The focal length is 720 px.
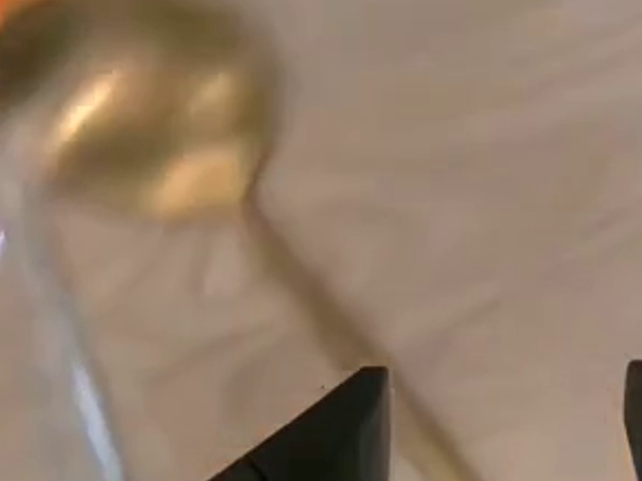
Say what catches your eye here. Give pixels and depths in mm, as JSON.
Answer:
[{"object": "small gold spoon", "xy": [133, 98], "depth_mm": 161}]

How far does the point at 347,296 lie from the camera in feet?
0.551

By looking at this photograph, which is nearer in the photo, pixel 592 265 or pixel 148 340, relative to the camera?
pixel 592 265

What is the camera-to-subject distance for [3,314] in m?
0.185

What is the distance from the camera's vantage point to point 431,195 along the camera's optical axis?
15.6cm

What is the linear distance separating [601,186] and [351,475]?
9.8 centimetres

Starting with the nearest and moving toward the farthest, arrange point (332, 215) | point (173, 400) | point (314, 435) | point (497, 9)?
1. point (314, 435)
2. point (497, 9)
3. point (332, 215)
4. point (173, 400)

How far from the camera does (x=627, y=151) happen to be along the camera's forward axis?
145 millimetres

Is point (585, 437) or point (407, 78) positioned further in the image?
point (585, 437)

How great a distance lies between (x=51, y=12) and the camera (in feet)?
0.519

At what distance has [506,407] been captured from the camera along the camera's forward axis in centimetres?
17.0

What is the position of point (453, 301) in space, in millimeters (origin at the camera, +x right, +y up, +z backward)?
(31, -14, -164)

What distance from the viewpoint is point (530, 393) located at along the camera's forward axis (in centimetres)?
16.8

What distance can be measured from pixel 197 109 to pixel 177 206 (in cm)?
2.3

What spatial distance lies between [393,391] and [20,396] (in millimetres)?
94

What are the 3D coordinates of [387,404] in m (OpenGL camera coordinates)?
(0.009, -0.022, -0.095)

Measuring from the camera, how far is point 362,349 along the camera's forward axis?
0.172 meters
